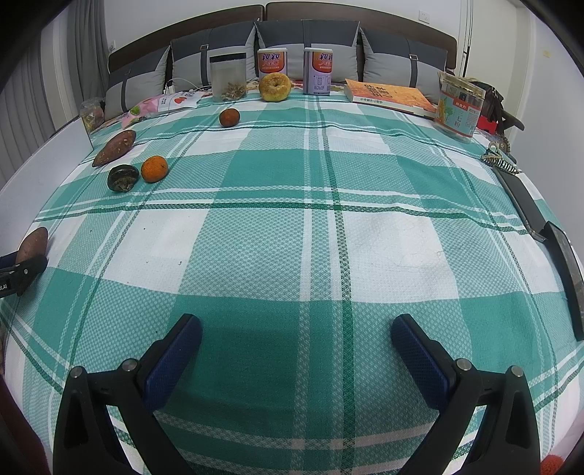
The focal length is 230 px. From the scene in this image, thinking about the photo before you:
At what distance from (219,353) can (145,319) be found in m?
0.053

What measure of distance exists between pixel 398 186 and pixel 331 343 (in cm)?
15.5

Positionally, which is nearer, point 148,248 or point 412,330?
point 412,330

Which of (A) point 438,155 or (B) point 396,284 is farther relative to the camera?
(A) point 438,155

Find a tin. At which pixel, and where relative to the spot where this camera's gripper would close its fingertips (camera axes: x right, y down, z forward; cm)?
[458, 109], offset (29.9, -29.7, 14.0)

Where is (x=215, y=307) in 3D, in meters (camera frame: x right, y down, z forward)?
(-0.044, 0.031, 0.116)

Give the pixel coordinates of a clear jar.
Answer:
(228, 78)

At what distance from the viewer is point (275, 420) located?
0.080 meters

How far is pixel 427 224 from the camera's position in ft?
0.516

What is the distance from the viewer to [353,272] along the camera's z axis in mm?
131

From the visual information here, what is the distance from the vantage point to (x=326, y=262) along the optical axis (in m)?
0.136

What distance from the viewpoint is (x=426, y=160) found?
0.751 feet

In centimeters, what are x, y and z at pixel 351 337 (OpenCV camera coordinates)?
(2.9, 4.4, 10.6)

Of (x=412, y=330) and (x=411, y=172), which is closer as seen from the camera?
(x=412, y=330)

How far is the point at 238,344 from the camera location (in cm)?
10.4

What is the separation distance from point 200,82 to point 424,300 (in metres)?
1.449

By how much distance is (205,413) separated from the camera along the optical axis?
80mm

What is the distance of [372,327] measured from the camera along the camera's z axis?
0.357 ft

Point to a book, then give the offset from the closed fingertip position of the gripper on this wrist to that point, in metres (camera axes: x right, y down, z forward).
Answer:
(388, 95), offset (0.212, -0.391, 0.259)

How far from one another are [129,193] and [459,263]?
1.036 feet
